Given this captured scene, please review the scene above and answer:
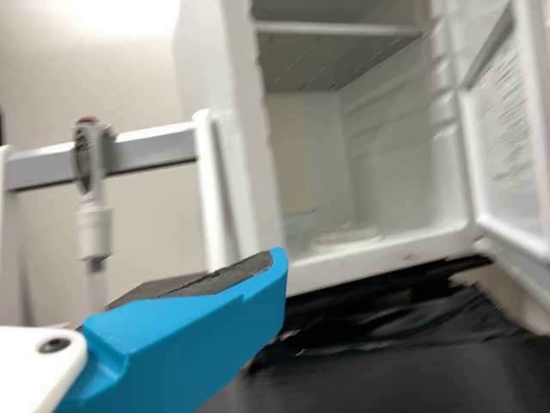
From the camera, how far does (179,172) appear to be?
111.5cm

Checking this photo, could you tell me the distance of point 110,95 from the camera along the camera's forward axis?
105.4cm

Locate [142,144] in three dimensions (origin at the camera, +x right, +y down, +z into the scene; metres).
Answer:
(-0.170, -0.079, 0.499)

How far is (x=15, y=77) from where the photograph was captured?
1.047 m

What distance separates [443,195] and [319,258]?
21.7 cm

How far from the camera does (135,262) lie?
1127mm

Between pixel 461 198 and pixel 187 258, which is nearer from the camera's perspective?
pixel 461 198

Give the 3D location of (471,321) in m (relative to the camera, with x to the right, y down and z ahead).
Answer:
(0.210, 0.123, 0.416)

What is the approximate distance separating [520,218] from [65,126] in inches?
42.30

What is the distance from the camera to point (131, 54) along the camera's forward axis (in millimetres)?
1050

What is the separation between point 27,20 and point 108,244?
0.931m

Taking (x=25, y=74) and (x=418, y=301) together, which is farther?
(x=25, y=74)

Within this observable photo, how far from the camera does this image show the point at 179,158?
499 millimetres

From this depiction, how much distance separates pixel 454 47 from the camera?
0.500m

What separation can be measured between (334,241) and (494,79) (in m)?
0.265

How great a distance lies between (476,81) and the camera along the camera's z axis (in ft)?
1.514

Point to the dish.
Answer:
[345, 235]

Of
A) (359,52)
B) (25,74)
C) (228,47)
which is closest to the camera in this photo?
(228,47)
